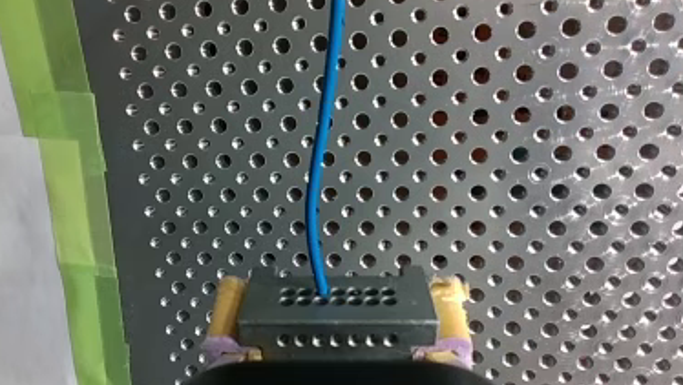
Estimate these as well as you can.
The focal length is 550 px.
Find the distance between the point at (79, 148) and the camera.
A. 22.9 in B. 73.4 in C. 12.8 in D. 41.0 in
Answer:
C
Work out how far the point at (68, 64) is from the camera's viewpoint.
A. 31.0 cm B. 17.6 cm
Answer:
A
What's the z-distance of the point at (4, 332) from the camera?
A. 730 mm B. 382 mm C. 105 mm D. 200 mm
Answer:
B
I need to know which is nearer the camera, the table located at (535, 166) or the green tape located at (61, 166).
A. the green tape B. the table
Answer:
B
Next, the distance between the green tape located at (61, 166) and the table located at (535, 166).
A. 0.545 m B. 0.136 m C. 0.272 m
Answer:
C
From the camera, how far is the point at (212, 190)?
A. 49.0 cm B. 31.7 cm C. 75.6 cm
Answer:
B
